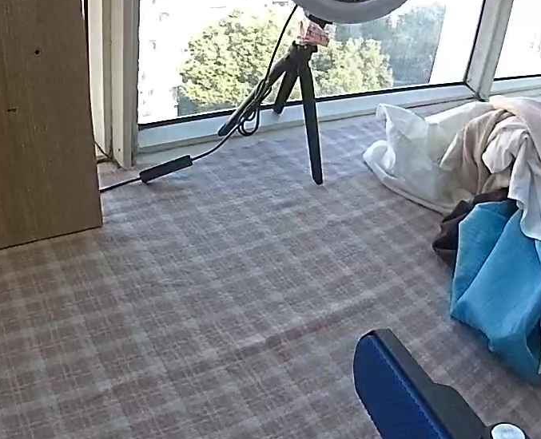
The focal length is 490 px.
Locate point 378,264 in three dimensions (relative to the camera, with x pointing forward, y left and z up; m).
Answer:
(0.564, -0.127, -0.053)

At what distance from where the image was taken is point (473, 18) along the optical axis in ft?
3.380

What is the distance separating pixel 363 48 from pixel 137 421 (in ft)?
2.500

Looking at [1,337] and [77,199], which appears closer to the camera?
[1,337]

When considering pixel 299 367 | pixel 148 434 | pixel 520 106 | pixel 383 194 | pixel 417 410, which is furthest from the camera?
pixel 383 194

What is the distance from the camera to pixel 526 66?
1313mm

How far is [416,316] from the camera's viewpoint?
507 millimetres

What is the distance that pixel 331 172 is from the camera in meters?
0.714

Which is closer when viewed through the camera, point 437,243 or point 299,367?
point 299,367

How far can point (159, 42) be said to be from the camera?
0.630 meters

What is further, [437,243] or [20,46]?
[437,243]

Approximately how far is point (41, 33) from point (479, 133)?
0.541m

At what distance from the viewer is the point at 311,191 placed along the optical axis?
66.3cm

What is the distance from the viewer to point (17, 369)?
364 mm

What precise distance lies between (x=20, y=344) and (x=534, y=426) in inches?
19.68

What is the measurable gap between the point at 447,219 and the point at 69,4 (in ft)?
1.654

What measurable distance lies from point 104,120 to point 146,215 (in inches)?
5.93

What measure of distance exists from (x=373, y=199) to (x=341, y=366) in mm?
294

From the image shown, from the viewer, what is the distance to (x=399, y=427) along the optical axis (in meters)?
0.095

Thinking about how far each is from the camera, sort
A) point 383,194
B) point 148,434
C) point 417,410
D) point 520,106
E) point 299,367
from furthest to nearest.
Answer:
point 383,194 > point 520,106 > point 299,367 > point 148,434 > point 417,410

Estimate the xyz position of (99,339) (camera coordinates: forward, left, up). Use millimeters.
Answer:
(412, 149, -110)

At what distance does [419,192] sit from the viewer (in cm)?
67.6

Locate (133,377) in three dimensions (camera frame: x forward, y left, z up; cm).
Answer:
(38.8, 11.0, -13.6)
